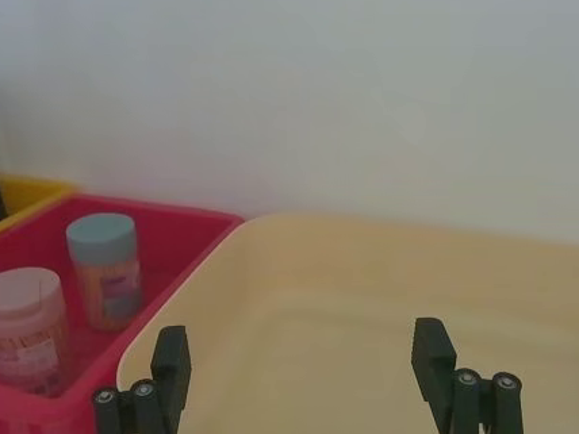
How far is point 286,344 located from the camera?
0.392 m

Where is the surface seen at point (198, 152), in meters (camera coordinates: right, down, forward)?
(-0.079, -0.056, 0.460)

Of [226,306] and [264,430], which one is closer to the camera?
[264,430]

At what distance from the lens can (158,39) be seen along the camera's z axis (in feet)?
1.422

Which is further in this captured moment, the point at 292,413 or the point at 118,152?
the point at 118,152

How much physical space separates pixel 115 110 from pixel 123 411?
0.376 m

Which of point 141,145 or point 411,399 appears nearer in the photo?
point 411,399

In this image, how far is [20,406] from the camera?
0.798 feet

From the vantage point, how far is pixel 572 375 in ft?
1.201

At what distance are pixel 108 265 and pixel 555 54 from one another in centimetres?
33.4

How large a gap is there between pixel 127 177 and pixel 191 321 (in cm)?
20.5

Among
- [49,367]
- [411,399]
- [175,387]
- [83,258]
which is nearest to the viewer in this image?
[175,387]

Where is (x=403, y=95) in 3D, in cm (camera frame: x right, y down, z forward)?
(8.3, -8.8, 39.0)

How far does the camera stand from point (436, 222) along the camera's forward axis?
417 mm

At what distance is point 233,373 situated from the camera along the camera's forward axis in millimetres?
362

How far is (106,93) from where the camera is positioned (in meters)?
0.468

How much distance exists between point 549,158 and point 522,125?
31mm

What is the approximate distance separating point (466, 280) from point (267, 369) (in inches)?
6.57

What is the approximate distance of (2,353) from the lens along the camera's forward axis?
303mm

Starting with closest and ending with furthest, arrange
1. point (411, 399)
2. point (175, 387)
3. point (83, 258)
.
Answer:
point (175, 387)
point (411, 399)
point (83, 258)

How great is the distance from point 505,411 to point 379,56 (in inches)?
11.69

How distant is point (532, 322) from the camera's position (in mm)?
406

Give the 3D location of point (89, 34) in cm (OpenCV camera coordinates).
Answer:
(-16.9, -15.5, 45.1)
